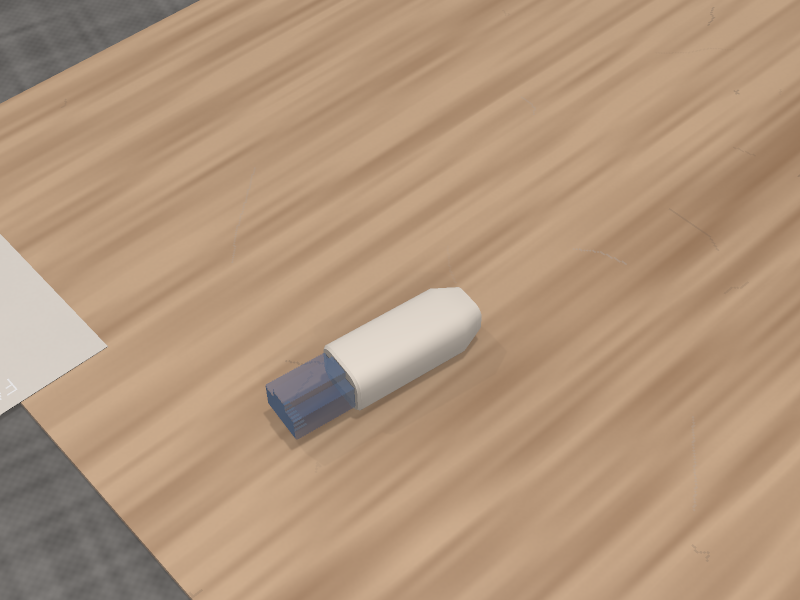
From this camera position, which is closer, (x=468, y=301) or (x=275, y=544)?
(x=275, y=544)

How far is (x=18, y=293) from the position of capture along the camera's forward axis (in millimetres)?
288

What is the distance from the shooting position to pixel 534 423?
0.868ft

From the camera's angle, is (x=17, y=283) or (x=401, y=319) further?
(x=17, y=283)

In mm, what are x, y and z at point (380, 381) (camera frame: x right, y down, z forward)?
(-4, 17, 261)

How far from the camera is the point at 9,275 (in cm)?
29.2

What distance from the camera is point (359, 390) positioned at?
259mm

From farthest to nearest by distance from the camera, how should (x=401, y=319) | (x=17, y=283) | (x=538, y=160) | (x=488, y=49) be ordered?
(x=488, y=49)
(x=538, y=160)
(x=17, y=283)
(x=401, y=319)

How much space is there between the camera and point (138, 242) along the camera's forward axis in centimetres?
29.9

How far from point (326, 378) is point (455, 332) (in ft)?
0.10

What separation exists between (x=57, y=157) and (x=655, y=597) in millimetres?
184

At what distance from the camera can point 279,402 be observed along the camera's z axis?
0.26 m

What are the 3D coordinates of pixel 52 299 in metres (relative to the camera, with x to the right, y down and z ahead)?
(-0.081, 0.000, 0.287)

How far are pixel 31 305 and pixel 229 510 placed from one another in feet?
0.24

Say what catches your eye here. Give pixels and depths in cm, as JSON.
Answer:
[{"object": "plug", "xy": [375, 359], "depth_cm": 26.0}]

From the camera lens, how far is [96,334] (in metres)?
0.28

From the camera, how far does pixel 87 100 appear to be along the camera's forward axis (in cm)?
33.2

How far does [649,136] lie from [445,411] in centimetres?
10.2
